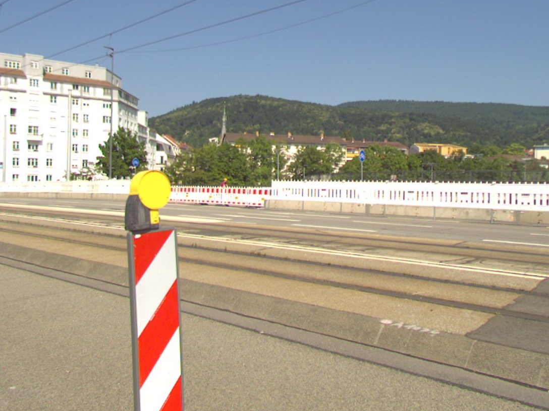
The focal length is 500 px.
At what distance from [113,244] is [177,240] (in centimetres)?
123

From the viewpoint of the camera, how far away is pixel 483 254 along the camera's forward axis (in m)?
8.47

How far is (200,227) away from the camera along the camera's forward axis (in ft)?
42.9

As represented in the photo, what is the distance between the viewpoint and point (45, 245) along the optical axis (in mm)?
9488

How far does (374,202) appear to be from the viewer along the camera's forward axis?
21607mm

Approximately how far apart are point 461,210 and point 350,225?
17.1 feet

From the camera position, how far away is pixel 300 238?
10.8m

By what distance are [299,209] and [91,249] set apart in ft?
51.2

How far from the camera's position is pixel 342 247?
361 inches

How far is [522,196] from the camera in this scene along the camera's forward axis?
1778 cm

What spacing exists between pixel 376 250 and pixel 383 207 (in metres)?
12.5

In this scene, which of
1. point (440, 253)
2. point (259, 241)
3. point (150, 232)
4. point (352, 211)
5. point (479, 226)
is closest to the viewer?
point (440, 253)

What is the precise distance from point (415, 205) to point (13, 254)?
1536 centimetres

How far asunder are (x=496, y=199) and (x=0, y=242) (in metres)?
15.9

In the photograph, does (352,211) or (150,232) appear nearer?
(150,232)

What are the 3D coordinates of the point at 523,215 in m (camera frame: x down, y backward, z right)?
(0.32, -17.61, 8.65)

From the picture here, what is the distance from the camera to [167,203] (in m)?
32.0

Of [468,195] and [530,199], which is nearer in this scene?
[530,199]

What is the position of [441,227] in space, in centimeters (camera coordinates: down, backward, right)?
(69, -1641, 542)

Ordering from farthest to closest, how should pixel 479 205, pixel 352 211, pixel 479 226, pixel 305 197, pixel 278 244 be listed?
pixel 305 197
pixel 352 211
pixel 479 205
pixel 479 226
pixel 278 244

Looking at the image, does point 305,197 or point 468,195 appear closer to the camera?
point 468,195

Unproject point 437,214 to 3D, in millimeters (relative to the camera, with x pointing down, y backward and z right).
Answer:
(317, -19614, 6328)

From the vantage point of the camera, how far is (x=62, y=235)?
1127cm
